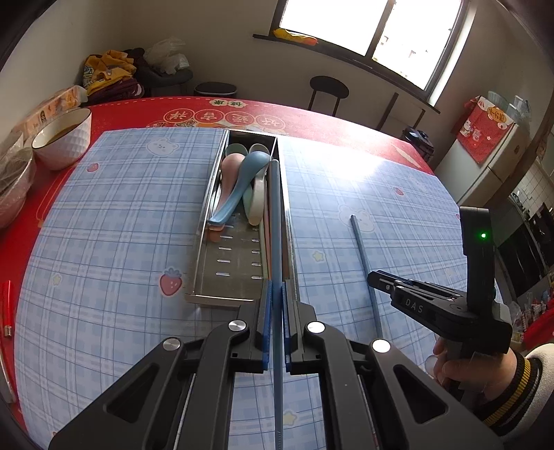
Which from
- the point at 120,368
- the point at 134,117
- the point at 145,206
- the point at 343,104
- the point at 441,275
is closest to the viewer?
the point at 120,368

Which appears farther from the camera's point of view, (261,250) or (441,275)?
(441,275)

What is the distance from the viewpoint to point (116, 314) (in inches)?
6.19

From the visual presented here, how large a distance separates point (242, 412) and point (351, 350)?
14.8cm

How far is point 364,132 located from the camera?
58.8 centimetres

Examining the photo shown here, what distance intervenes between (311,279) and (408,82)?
1.832 m

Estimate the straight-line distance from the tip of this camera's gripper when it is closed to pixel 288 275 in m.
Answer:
0.066

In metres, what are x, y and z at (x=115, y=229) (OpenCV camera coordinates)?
(-0.198, -0.001, 0.210)

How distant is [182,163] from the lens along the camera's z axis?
1.005 ft

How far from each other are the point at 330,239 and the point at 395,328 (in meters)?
0.150

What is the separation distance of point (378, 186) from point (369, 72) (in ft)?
3.898

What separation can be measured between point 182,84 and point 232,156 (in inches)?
41.48

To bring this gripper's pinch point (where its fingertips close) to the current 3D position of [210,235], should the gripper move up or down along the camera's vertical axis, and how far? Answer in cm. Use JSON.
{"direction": "up", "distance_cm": 2.9}

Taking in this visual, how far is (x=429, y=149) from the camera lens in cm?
107.3

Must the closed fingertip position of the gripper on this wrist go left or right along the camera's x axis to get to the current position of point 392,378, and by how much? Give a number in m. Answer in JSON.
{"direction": "right", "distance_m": 0.037}

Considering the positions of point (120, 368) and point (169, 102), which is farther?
point (169, 102)

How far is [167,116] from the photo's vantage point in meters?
0.396

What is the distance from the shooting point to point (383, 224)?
0.331 m

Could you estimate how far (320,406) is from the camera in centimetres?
15.1

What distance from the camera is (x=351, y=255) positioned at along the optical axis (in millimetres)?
273

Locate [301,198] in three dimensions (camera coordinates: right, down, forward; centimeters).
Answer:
(4.0, -4.7, 31.7)

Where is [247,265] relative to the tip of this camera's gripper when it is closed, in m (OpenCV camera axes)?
(-0.030, 0.004, 0.100)

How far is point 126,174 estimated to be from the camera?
26.6cm

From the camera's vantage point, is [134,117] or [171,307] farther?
[134,117]

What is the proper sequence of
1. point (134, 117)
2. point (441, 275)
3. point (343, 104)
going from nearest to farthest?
1. point (441, 275)
2. point (134, 117)
3. point (343, 104)

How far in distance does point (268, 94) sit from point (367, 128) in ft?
2.523

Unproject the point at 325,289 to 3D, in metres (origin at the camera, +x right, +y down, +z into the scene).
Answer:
(0.058, 0.068, 0.234)
